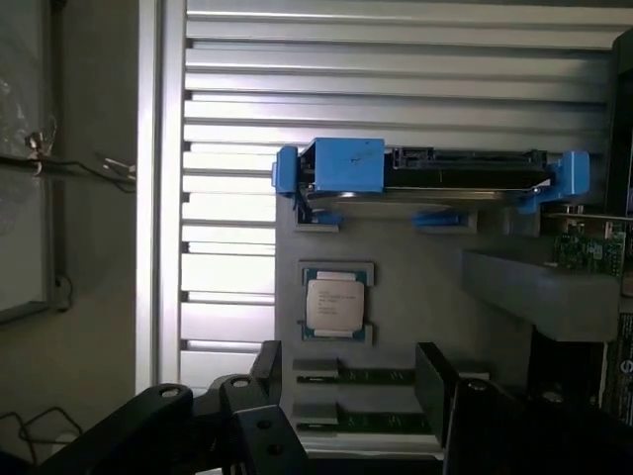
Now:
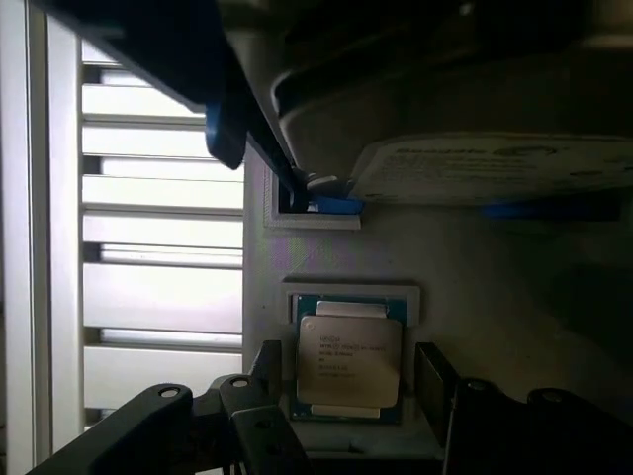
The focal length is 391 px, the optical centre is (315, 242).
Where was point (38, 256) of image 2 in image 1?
[155, 250]
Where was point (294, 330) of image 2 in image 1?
[304, 288]
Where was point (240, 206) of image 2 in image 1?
[273, 220]
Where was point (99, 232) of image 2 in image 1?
[191, 235]
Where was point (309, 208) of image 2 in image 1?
[312, 220]
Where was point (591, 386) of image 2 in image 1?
[474, 320]
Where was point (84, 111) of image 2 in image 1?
[184, 166]
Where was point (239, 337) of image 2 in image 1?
[272, 296]
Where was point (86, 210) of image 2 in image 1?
[184, 223]
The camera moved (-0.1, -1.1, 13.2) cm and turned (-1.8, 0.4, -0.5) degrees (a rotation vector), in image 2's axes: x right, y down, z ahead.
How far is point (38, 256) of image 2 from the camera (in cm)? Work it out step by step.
In image 1: (155, 250)
Lens distortion: small
With the camera's turn undone = (155, 250) rotated by (1.8, -0.4, 0.5) degrees = (152, 236)
Parallax in x = 152 − 38 = 114 px
Pixels from centre = 152 − 315 = -163 px
Depth = (focal length × move right − pixels from centre × move ahead) / parallax = (391 × (-0.1) − (-163) × 13.2) / 114 = (-39.1 − (-2151.6)) / 114 = 2112.5 / 114 = 18.5 cm
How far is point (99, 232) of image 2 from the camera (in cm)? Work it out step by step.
In image 1: (191, 235)
Lens distortion: small
With the camera's turn undone = (191, 235) rotated by (1.8, -0.4, 0.5) degrees = (188, 222)
Parallax in x = 188 − 99 = 89 px
Pixels from centre = 188 − 315 = -127 px
Depth = (focal length × move right − pixels from centre × move ahead) / parallax = (391 × (-0.1) − (-127) × 13.2) / 89 = (-39.1 − (-1676.4)) / 89 = 1637.3 / 89 = 18.4 cm
